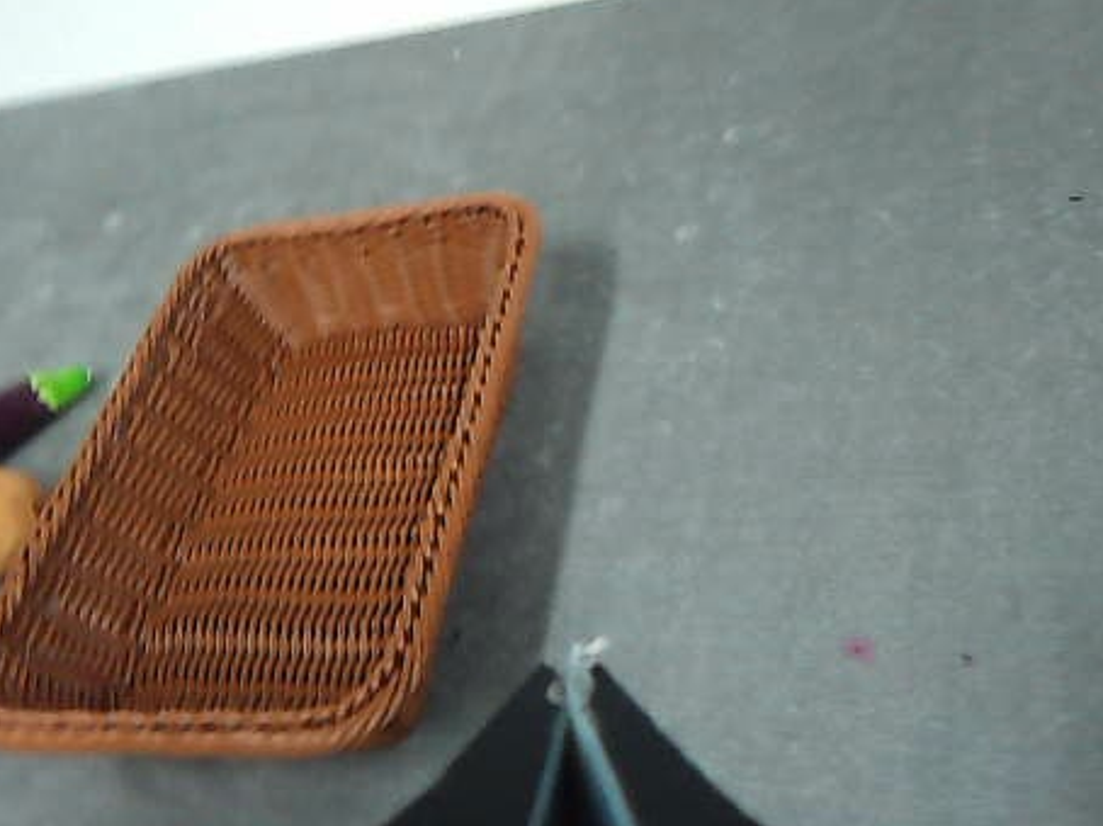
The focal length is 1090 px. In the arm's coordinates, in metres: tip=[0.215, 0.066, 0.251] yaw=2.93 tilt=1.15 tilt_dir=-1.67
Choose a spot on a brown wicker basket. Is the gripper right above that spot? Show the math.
Brown wicker basket: at (232, 576)
Spot straight below the gripper: below the picture
Error right in the picture ≈ -0.215 m
Error up in the picture ≈ 0.230 m
Picture right, in the arm's axes = (cos(yaw), sin(yaw)) = (cos(2.93), sin(2.93)) = (-0.978, 0.210)
Picture up, in the arm's axes = (-sin(yaw), cos(yaw)) = (-0.210, -0.978)
Move = error right × picture right + error up × picture up = -0.215 × (-0.978, 0.210) + 0.230 × (-0.210, -0.978) = (0.162, -0.270) m
New position = tip + move = (0.215, 0.066) + (0.162, -0.270) = (0.377, -0.204) m
Length of the move = √(0.162² + (-0.270)²) = 0.315 m
Lined up (within 0.02 m)? 0.315 ≥ 0.02, so no
